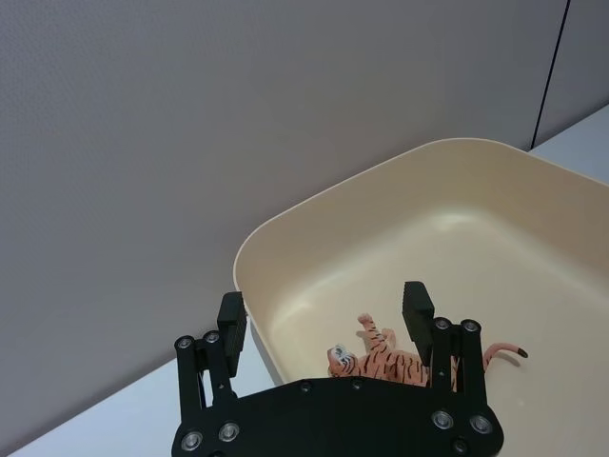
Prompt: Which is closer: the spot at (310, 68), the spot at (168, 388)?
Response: Going with the spot at (310, 68).

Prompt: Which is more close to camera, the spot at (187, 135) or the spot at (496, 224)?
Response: the spot at (187, 135)

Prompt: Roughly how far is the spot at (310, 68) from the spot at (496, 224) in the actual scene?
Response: Somewhere around 0.226m.

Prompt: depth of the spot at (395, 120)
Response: 0.289m from the camera.

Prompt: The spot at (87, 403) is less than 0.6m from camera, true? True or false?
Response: true

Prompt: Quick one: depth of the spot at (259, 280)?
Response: Its depth is about 0.257m.

